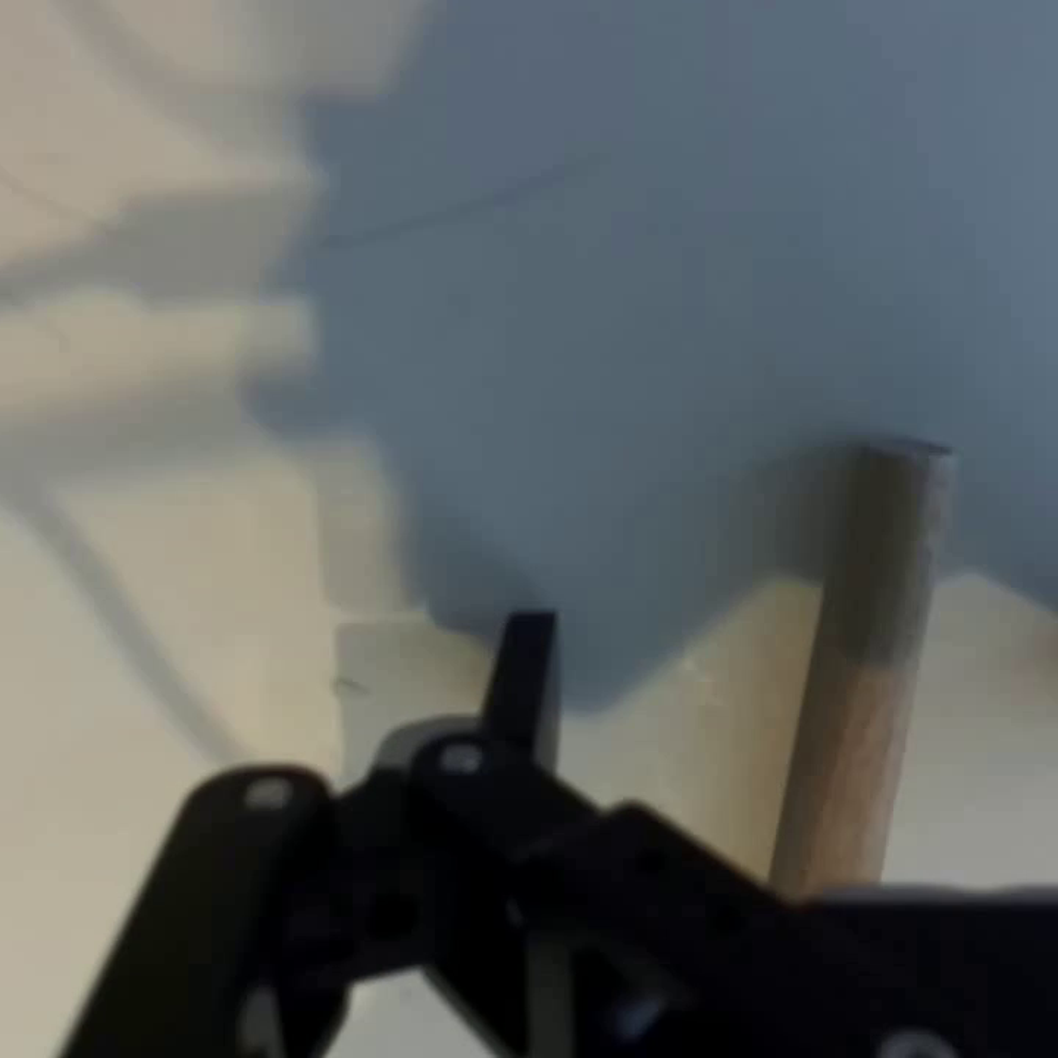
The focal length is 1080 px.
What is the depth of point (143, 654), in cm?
15.9
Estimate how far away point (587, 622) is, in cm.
15.6
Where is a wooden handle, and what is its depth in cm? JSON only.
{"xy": [873, 612], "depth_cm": 14.8}
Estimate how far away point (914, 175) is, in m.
0.139
